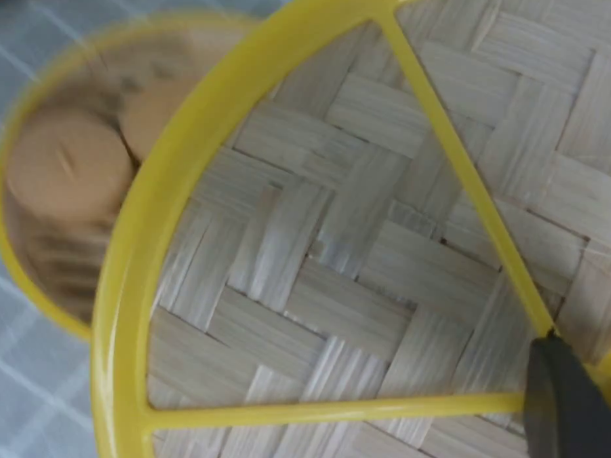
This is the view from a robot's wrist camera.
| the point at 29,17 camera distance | 42.0 cm |
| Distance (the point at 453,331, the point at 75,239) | 23.7 cm |
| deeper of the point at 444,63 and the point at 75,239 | the point at 75,239 |
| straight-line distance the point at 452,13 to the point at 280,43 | 4.6 cm |
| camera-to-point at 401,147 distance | 14.7 cm |
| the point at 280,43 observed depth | 15.7 cm |
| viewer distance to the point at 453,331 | 13.6 cm |
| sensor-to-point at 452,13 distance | 15.6 cm |
